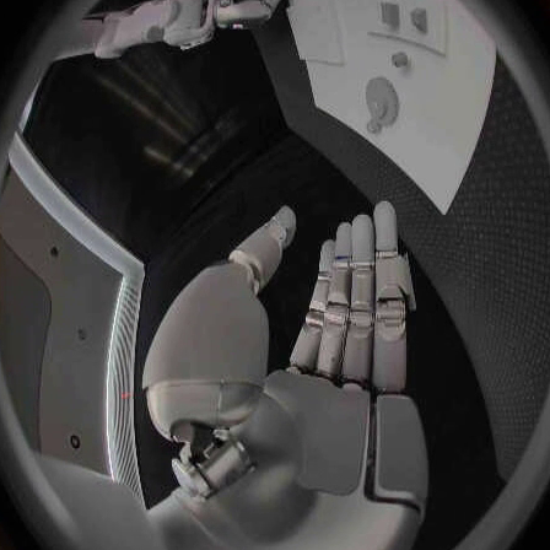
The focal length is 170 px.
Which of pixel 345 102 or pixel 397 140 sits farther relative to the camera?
pixel 345 102

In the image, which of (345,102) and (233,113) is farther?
(233,113)

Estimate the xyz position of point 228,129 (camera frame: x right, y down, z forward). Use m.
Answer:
(-0.321, -0.795, 0.969)

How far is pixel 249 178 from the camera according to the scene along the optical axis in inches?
44.96

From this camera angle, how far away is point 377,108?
0.15m

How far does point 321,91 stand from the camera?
27.2cm

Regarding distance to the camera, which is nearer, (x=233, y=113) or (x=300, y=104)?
(x=300, y=104)

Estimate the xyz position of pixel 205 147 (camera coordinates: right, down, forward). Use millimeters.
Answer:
(-491, -711, 1001)

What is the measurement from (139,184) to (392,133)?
1450 mm

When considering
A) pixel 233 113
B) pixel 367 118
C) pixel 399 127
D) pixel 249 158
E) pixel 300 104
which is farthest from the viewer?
pixel 249 158

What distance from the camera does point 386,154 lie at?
21.1 cm

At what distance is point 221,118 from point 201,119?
128 mm

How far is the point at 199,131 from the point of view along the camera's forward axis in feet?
2.97

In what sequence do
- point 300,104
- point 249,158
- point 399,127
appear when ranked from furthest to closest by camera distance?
point 249,158 → point 300,104 → point 399,127

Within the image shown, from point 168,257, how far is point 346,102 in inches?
58.36

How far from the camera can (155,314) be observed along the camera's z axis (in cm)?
110.4

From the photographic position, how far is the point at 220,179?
4.016ft

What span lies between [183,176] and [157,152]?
9.69 inches

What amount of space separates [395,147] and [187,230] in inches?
56.21

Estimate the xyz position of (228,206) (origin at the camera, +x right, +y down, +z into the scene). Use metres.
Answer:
(-0.324, -0.382, 1.123)

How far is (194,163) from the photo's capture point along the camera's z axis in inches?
41.35

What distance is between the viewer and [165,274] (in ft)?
3.98

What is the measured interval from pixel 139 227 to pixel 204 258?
0.77m
